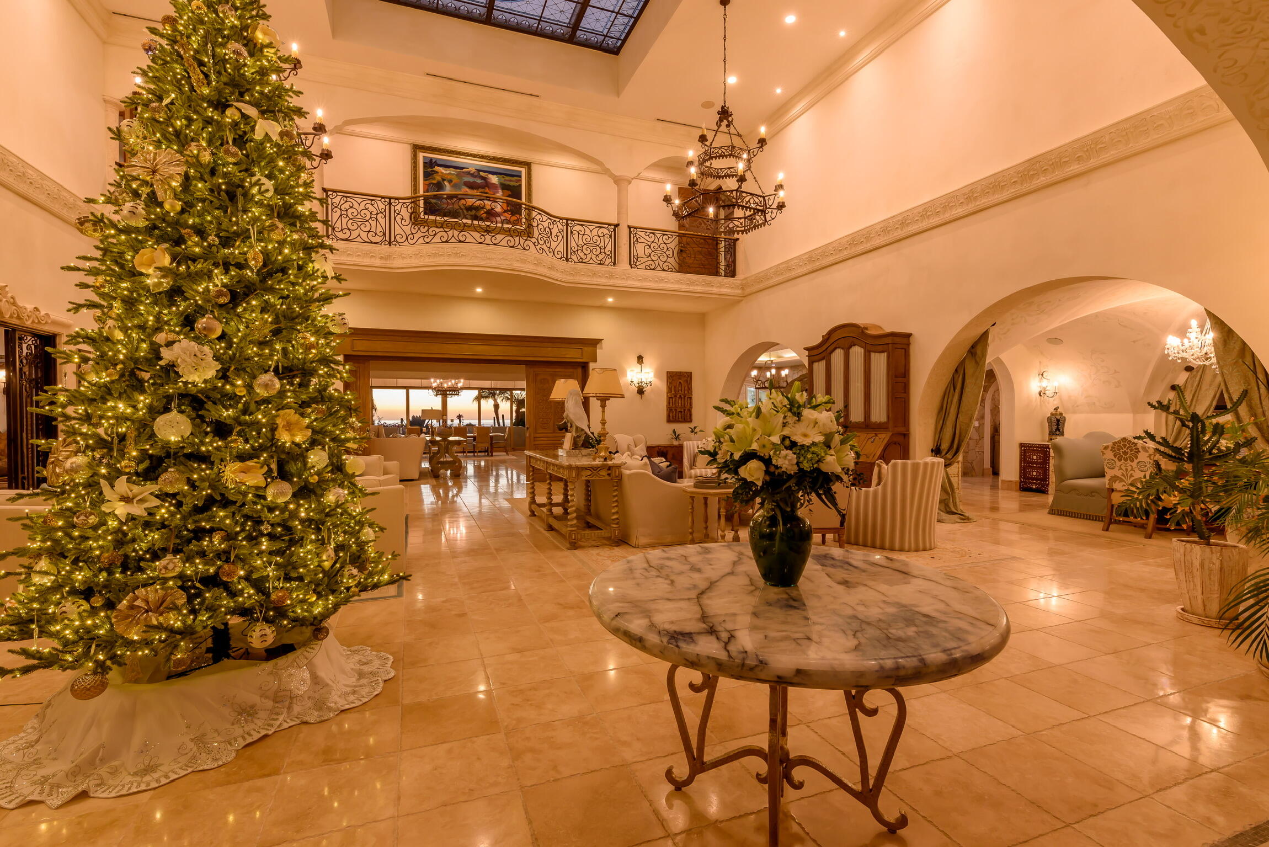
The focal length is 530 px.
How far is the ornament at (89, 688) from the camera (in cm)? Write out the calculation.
Edge pixels: (70, 693), (108, 678)
True size ≈ 14.1 cm
Apparent size = sqrt((108 - 70)^2 + (693 - 678)^2) = 41 px
Distance from the camera = focal length * true size / apparent size = 530 * 14.1 / 41 = 182.3 cm
